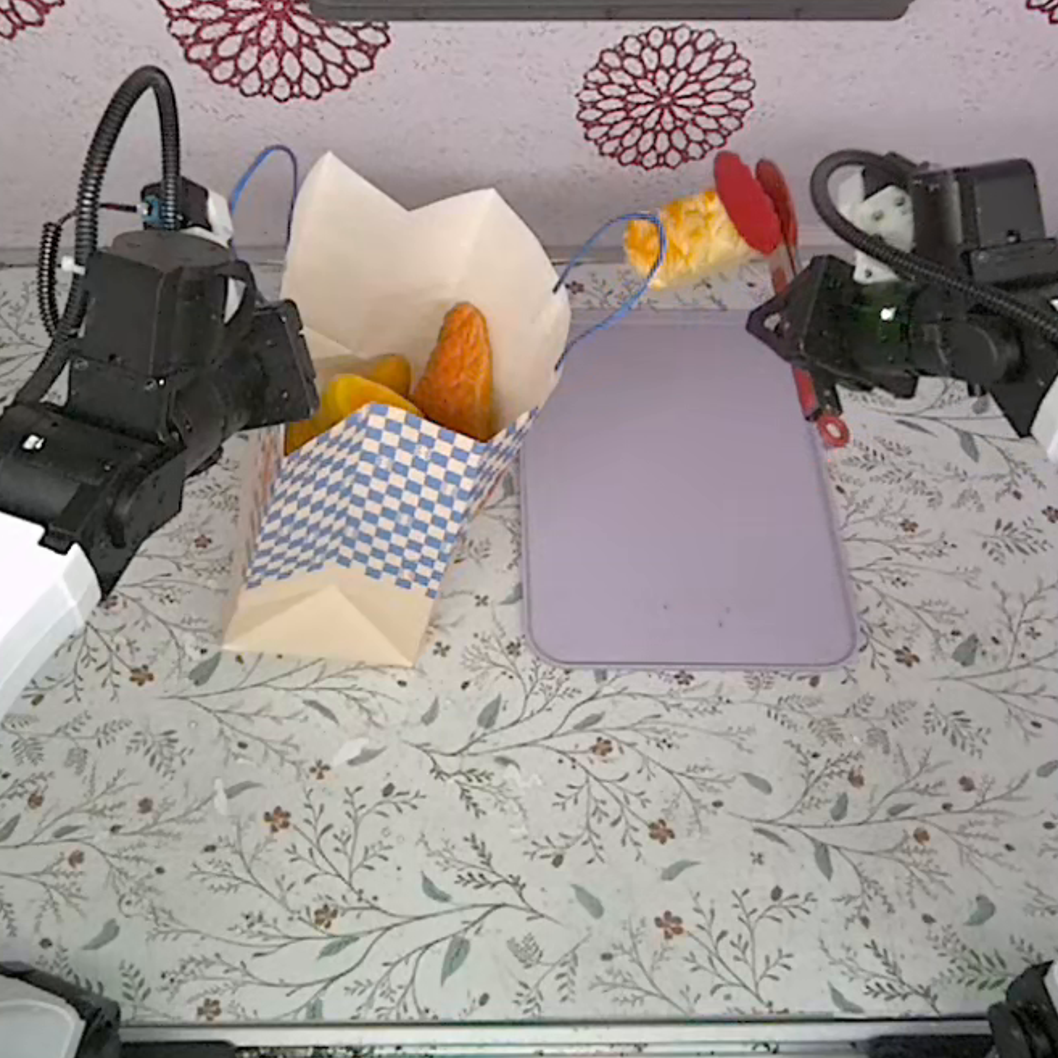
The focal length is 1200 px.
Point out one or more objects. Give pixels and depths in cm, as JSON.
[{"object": "blue checkered paper bag", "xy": [359, 525], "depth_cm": 84.5}, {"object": "long orange bread loaf", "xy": [456, 390], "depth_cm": 93.4}]
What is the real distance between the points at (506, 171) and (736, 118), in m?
0.233
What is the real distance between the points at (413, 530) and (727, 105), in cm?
57.3
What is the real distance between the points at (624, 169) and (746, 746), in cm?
57.9
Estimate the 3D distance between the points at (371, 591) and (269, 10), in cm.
53.0
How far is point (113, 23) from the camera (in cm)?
107.3
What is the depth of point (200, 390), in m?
0.613
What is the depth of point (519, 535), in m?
1.017
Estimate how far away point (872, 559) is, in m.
1.016
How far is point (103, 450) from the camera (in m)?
0.525
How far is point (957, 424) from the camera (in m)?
1.105
